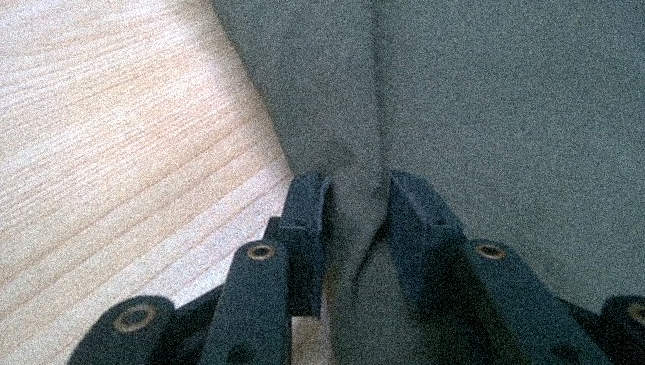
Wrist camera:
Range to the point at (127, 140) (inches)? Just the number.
5.1
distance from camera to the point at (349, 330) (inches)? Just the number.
3.2
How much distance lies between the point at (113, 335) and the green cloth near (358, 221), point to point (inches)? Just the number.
2.5
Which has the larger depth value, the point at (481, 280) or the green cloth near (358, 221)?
green cloth near (358, 221)
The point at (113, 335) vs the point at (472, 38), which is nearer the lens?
point at (113, 335)
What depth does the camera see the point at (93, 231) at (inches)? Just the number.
4.4
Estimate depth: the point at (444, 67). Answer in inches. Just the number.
5.8
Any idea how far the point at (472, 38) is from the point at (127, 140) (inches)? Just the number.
6.5
